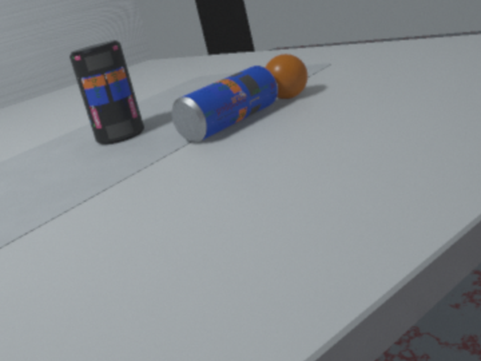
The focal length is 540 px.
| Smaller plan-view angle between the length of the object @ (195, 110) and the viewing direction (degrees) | 47 deg |
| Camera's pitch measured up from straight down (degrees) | 69 deg |
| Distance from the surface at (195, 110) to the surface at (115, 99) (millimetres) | 139 mm |
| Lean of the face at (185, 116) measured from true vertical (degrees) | 0 deg |
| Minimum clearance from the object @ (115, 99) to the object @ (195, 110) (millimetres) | 90 mm |
